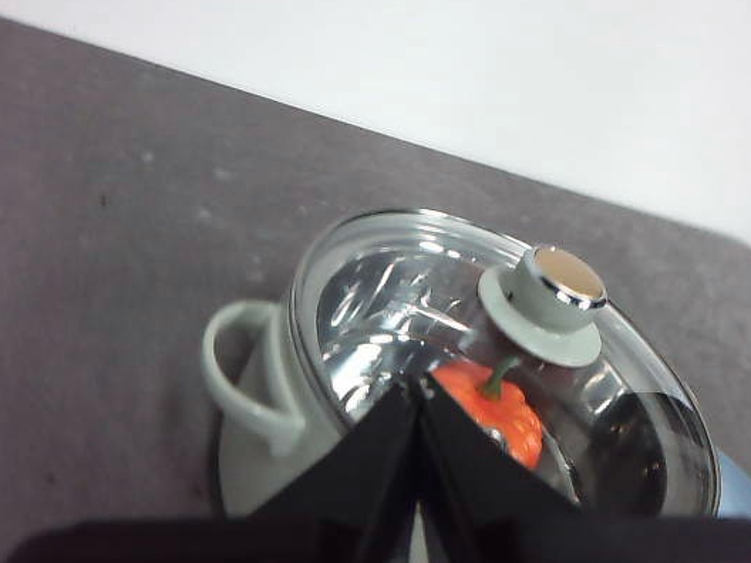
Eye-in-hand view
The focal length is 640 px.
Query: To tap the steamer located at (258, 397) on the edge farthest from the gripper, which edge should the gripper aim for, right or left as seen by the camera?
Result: left
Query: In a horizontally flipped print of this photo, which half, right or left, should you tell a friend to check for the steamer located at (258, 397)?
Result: right
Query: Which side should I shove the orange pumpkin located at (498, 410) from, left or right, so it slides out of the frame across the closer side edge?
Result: left
